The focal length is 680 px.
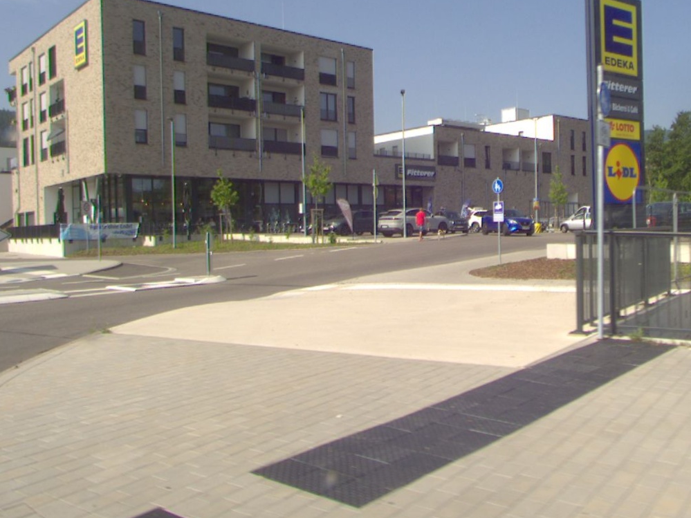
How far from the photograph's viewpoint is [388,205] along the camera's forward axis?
6730 cm

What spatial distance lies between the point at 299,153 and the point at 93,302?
137 ft

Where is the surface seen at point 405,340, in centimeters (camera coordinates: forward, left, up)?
(901, -81, -104)

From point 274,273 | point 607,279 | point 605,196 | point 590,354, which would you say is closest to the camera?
point 590,354

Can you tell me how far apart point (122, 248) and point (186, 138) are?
1086cm

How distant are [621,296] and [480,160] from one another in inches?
2530

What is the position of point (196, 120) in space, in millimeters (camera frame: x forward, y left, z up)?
(53156, 11188, 10138)

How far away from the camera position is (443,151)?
7216 cm

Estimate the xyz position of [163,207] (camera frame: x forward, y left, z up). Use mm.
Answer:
(60278, 15312, 4275)

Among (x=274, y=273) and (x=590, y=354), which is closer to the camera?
(x=590, y=354)

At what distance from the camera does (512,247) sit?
29.6 meters

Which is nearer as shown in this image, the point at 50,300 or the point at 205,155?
the point at 50,300

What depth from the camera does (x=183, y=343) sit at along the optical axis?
953 centimetres

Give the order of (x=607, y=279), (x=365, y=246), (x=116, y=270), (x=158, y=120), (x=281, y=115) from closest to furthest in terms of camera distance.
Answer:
(x=607, y=279) < (x=116, y=270) < (x=365, y=246) < (x=158, y=120) < (x=281, y=115)

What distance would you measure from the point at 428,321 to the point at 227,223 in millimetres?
36304

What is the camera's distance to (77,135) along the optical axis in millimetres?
54348

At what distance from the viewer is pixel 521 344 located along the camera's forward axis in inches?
322

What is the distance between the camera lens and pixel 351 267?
2583 centimetres

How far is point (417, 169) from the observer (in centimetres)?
6669

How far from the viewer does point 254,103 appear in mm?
55829

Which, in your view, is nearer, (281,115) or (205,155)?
(205,155)

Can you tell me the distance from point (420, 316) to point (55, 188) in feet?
187

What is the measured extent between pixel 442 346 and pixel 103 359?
158 inches
